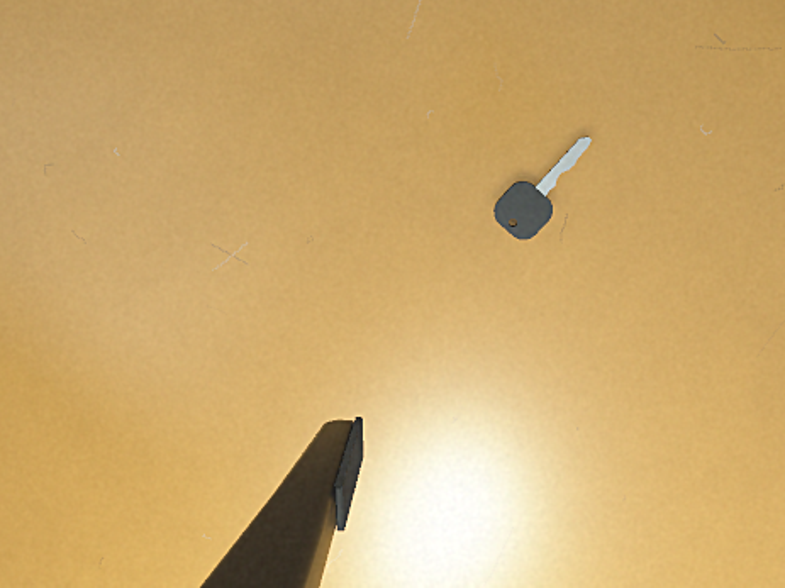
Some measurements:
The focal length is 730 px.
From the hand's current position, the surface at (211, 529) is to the left.
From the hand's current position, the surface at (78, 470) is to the left.
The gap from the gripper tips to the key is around 9 inches.
